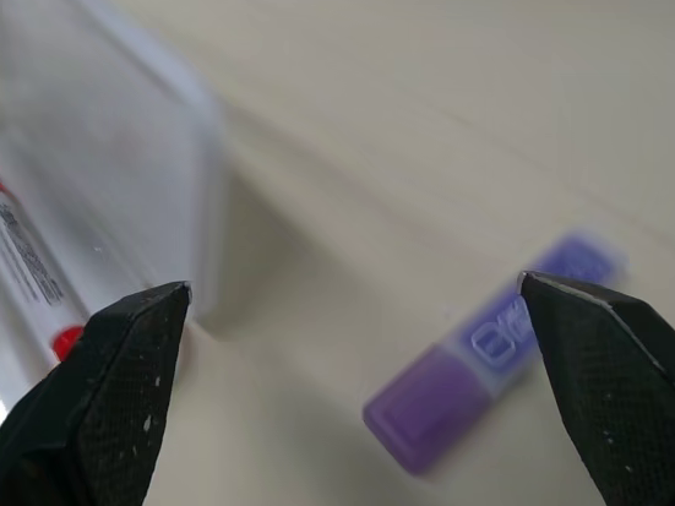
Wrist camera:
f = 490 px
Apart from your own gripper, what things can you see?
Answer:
purple highlighter-like object, whitish bin, red-ended marker, cream surface
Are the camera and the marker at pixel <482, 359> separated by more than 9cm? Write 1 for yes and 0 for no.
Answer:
1
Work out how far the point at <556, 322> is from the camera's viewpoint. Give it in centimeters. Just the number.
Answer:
9.0
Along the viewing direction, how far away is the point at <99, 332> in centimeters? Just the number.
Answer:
6.9
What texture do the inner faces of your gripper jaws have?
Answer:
They have a fine, grid-like texture with a few pale specks.
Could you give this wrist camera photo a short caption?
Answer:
Gripper above a purple highlighter-like object
